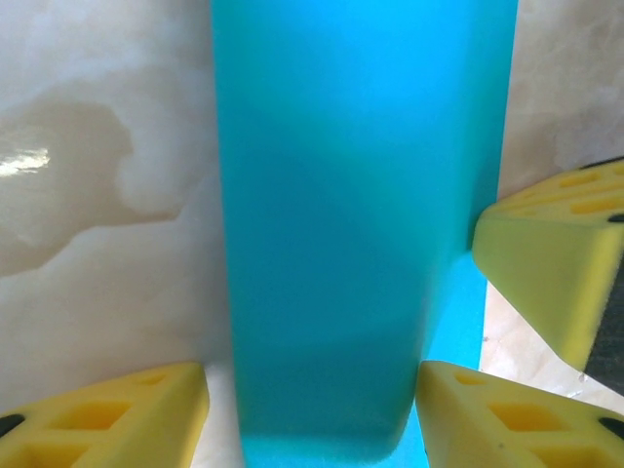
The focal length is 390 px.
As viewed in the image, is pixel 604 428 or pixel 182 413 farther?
pixel 182 413

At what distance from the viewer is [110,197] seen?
0.240 ft

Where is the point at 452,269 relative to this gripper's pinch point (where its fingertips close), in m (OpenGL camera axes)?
(0.042, 0.025, -0.018)

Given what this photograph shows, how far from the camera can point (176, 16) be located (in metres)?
0.069

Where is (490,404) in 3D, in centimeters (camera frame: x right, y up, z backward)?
(3.3, -3.0, -6.9)

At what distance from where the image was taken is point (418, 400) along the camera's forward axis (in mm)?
93

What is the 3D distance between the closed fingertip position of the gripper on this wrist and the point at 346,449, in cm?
2.2

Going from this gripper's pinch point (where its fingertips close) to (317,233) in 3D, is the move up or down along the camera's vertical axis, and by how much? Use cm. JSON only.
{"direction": "up", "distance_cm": 3.5}

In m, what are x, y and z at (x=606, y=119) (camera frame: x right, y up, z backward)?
(0.100, 0.039, -0.126)

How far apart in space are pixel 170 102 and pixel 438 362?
3.13 inches

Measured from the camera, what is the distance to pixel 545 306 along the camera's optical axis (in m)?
0.084

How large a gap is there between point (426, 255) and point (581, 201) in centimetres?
3.9

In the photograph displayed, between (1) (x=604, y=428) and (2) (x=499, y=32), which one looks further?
(2) (x=499, y=32)

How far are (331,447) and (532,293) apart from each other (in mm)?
61

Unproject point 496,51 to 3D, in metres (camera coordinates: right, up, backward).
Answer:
(0.049, 0.048, -0.098)

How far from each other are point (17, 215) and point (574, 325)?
4.30 inches

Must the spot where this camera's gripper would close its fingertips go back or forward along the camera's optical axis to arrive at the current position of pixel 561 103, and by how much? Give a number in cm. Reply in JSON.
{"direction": "forward", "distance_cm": 2.1}

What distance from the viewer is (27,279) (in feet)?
0.234

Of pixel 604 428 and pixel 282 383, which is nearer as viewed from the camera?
pixel 604 428

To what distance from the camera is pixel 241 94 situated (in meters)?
0.069

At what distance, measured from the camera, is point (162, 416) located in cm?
7.1

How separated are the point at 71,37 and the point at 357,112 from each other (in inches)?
1.99

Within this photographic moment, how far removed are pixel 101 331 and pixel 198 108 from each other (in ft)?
0.164

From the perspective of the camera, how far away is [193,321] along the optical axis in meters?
0.087

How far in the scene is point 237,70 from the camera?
2.68 inches
